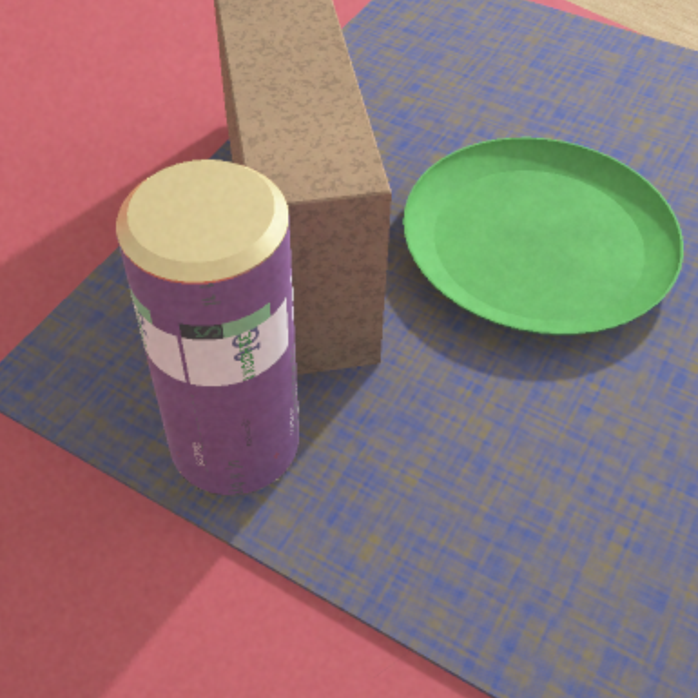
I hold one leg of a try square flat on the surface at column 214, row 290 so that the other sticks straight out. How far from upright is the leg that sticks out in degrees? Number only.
89
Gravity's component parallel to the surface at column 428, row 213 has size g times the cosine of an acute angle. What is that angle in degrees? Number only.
68
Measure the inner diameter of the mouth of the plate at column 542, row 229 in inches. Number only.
5
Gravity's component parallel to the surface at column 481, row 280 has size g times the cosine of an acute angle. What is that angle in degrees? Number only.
90
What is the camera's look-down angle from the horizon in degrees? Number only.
52
